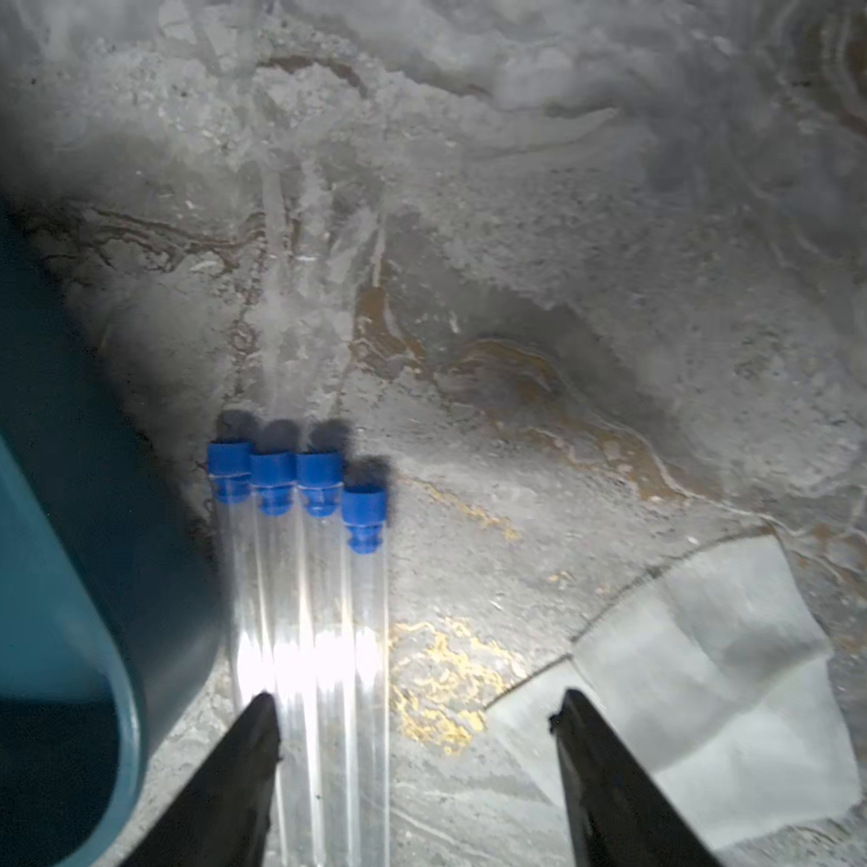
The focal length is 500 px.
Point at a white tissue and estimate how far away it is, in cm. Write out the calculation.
Position in the image: (701, 666)
Endpoints: (617, 604), (737, 841)
Size in pixels = sqrt((737 - 617)**2 + (841 - 604)**2) = 266 px
Real size ~ 8.9 cm
Depth = focal length * real size / size in pixels = 500 * 8.9 / 266 = 16.7 cm
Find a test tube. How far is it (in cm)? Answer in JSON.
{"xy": [363, 501], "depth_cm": 16.9}
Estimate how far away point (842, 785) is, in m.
0.16
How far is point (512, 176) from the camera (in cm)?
16.0
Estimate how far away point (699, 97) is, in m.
0.15
